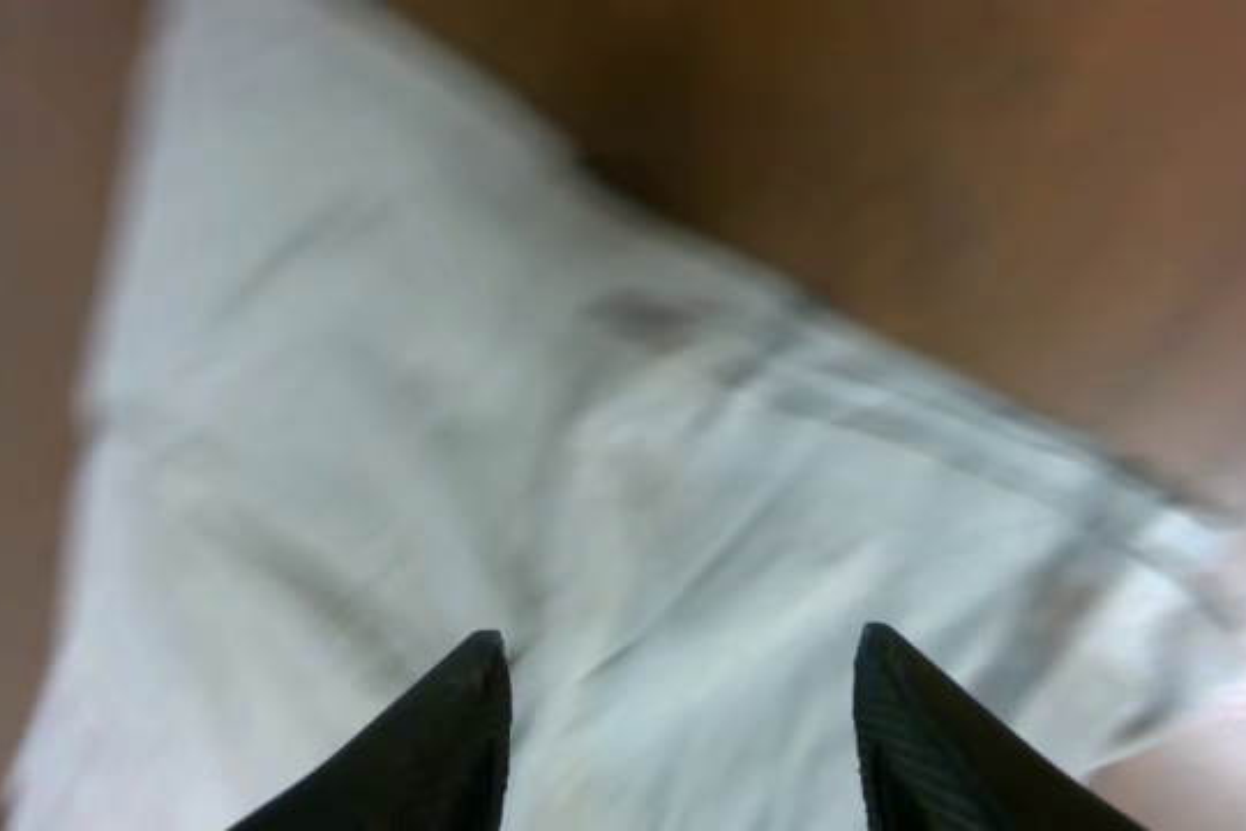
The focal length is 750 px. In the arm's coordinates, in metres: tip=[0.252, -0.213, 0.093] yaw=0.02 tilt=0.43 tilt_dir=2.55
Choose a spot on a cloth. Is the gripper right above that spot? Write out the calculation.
Cloth: pixel (469, 412)
Where the gripper would land: (820, 478)
Offset right in the image ≈ -0.106 m
Offset up in the image ≈ 0.010 m
Image right, in the arm's axes = (cos(yaw), sin(yaw)) = (cos(0.02), sin(0.02)) = (1.000, 0.020)
Image up, in the arm's axes = (-sin(yaw), cos(yaw)) = (-0.020, 1.000)
Move = offset right × image right + offset up × image up = -0.106 × (1.000, 0.020) + 0.010 × (-0.020, 1.000) = (-0.106, 0.008) m
Target = tip + move = (0.252, -0.213) + (-0.106, 0.008) = (0.146, -0.205) m
Length of the move = √((-0.106)² + 0.008²) = 0.106 m
Lined up (within 0.02 m)? 0.106 ≥ 0.02, so no
